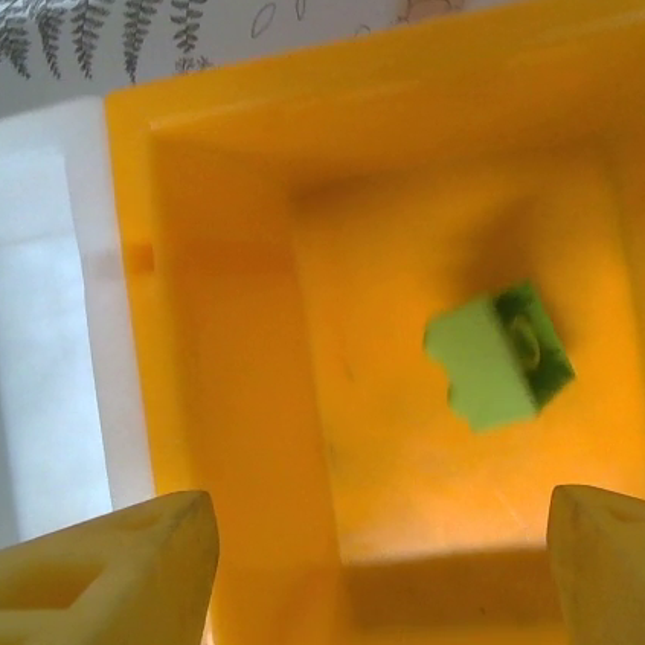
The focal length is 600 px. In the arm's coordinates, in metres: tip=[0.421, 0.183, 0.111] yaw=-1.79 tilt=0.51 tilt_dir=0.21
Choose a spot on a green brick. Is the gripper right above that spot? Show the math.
Green brick: at (497, 356)
Going straight down, the gripper lands at: (446, 413)
Offset right in the picture ≈ 0.017 m
Offset up in the picture ≈ 0.020 m
Picture right, in the arm's axes = (cos(yaw), sin(yaw)) = (cos(-1.79), sin(-1.79)) = (-0.217, -0.976)
Picture up, in the arm's axes = (-sin(yaw), cos(yaw)) = (0.976, -0.217)
Move = offset right * picture right + offset up * picture up = 0.017 * (-0.217, -0.976) + 0.020 * (0.976, -0.217) = (0.016, -0.021) m
Goal = tip + move = (0.421, 0.183) + (0.016, -0.021) = (0.437, 0.162) m
Length of the move = sqrt(0.016^2 + (-0.021)^2) = 0.026 m
Lined up (within 0.02 m)? 0.026 >= 0.02, so no
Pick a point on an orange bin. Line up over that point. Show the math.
Orange bin: at (226, 381)
Going straight down, the gripper lands at: (446, 413)
Offset right in the picture ≈ -0.042 m
Offset up in the picture ≈ 0.016 m
Picture right, in the arm's axes = (cos(yaw), sin(yaw)) = (cos(-1.79), sin(-1.79)) = (-0.217, -0.976)
Picture up, in the arm's axes = (-sin(yaw), cos(yaw)) = (0.976, -0.217)
Move = offset right * picture right + offset up * picture up = -0.042 * (-0.217, -0.976) + 0.016 * (0.976, -0.217) = (0.025, 0.038) m
Goal = tip + move = (0.421, 0.183) + (0.025, 0.038) = (0.446, 0.221) m
Length of the move = sqrt(0.025^2 + 0.038^2) = 0.045 m
Lined up before moving (within 0.02 m)? 0.045 >= 0.02, so no
